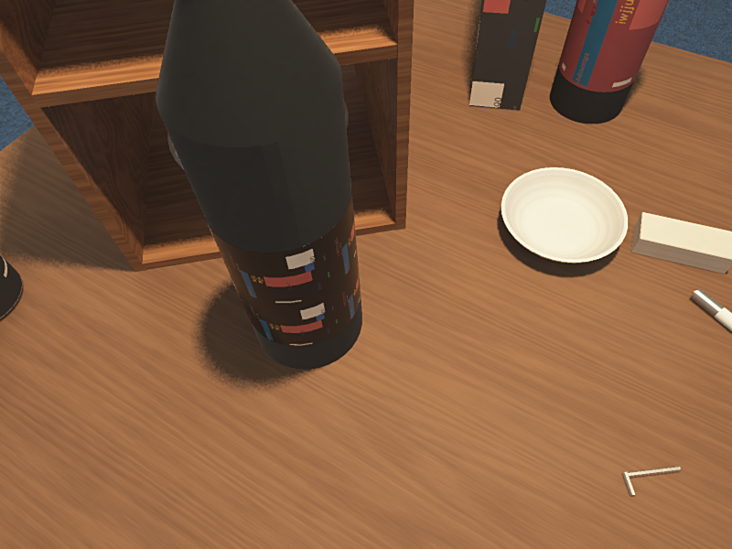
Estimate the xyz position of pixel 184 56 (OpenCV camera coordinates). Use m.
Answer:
(-0.074, -0.089, 0.225)

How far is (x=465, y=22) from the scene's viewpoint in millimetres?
679

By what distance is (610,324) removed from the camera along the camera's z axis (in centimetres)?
44.2

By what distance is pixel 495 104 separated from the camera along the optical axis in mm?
585

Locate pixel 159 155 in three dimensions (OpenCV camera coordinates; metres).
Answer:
(-0.208, -0.121, 0.556)

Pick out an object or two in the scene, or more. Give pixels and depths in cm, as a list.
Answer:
- block (683, 242): 45.8 cm
- battery (713, 307): 43.6 cm
- bowl (565, 215): 50.0 cm
- hex key (646, 473): 37.5 cm

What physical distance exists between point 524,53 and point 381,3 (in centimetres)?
21.4

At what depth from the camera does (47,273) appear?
491 millimetres

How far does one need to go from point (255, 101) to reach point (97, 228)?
0.356 meters

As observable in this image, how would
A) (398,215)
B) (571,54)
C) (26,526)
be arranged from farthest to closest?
1. (571,54)
2. (398,215)
3. (26,526)

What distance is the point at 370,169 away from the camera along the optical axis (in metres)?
0.534

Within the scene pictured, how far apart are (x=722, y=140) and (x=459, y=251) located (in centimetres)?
30.3

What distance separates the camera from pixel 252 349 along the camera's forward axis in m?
0.441

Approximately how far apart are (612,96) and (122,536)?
0.564 meters

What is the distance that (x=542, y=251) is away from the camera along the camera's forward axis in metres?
0.475

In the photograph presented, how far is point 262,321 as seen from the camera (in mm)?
378

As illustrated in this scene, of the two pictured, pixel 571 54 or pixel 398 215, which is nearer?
pixel 398 215

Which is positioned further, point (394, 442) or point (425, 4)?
point (425, 4)
